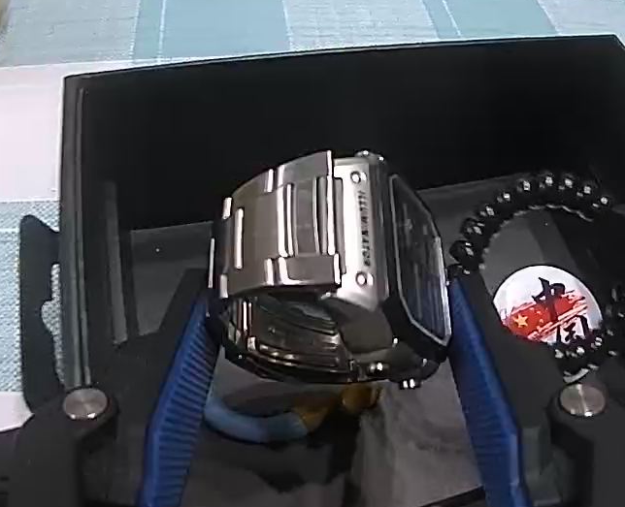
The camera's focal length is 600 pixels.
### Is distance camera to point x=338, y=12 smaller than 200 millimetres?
no

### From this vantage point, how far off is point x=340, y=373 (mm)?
about 109 millimetres

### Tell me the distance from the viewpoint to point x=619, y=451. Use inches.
about 3 inches

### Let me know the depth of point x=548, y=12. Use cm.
about 30 centimetres

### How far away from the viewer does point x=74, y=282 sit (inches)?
about 4 inches

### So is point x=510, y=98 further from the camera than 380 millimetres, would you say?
no

